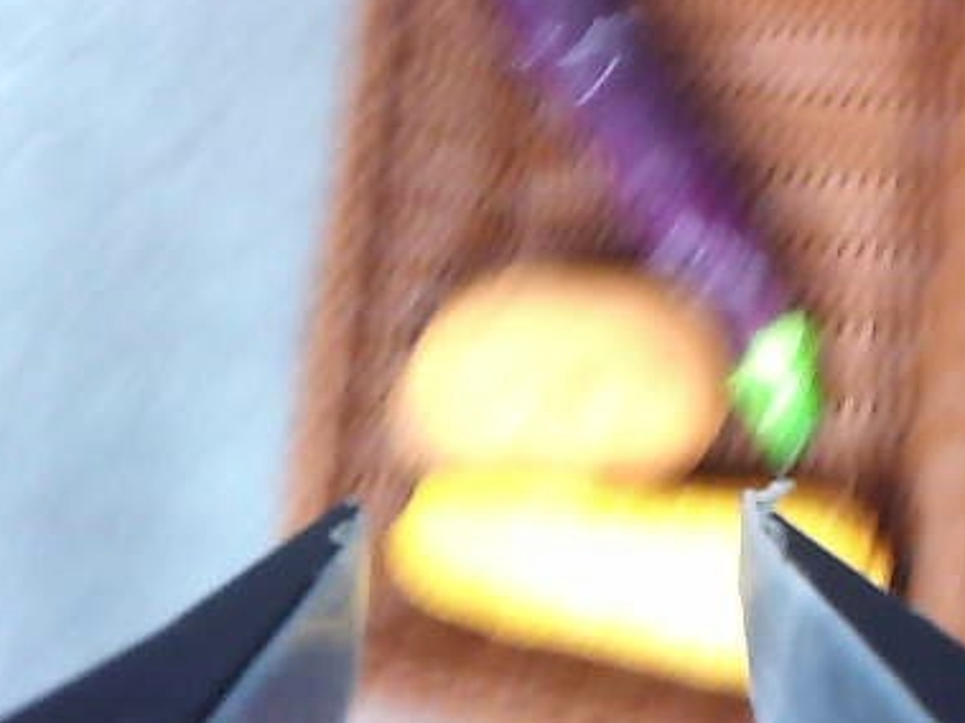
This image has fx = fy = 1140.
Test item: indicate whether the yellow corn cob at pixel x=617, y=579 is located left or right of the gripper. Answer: Right.
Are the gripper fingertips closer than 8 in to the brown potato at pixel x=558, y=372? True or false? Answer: True.
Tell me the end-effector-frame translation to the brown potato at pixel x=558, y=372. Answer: Left by 0.1 in, down by 1.8 in and forward by 5.6 in.
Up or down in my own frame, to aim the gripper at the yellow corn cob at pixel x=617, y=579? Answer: Down.
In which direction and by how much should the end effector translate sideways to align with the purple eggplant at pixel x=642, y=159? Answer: Right by 0.7 in.
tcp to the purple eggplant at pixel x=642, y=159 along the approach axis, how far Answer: Roughly 7.0 in.
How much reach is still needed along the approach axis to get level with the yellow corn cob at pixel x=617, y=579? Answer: Roughly 5.1 in.
